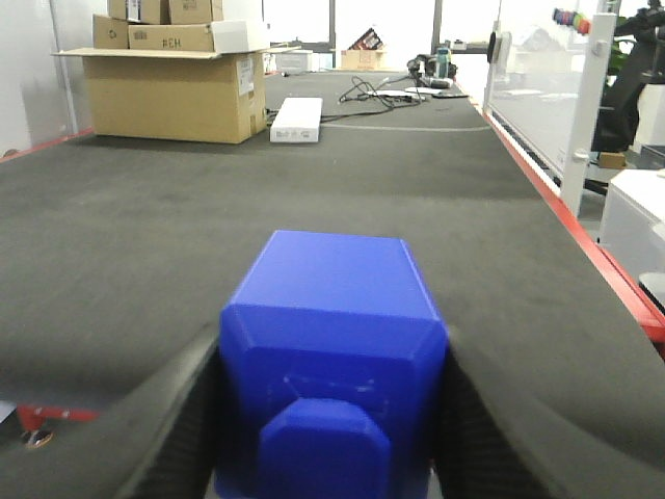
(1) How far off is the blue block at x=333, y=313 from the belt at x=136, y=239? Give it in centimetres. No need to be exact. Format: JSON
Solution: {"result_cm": 80}
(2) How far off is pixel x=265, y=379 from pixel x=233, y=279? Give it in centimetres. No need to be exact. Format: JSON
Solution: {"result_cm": 63}
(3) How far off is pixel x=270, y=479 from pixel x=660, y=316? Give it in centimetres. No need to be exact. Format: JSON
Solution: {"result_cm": 67}
